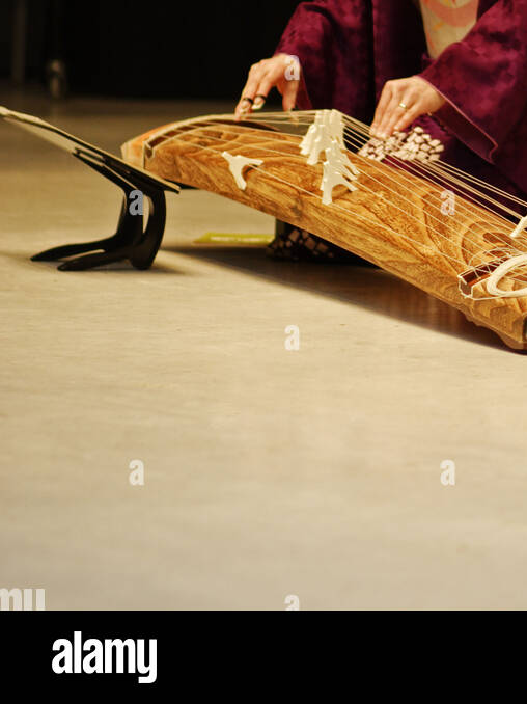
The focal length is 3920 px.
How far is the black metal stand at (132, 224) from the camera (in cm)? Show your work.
Edges: (116, 158), (68, 271)
True span ≈ 18.6 cm
Apparent span = √((116 - 68)² + (271 - 158)²) = 123 px
Depth = focal length · true span / apparent span = 3920 · 18.6 / 123 = 592.8 cm
